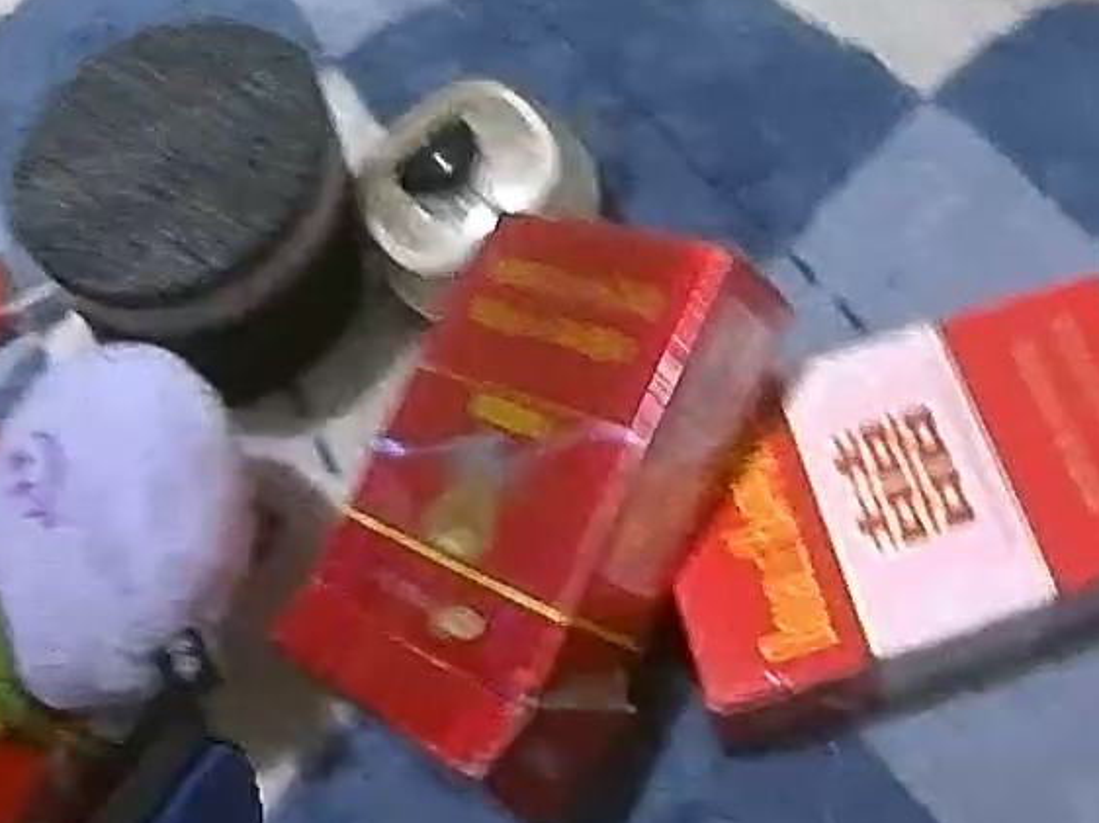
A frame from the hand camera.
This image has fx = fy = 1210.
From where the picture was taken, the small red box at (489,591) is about 18 cm away.
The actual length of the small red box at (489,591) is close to 9 cm.
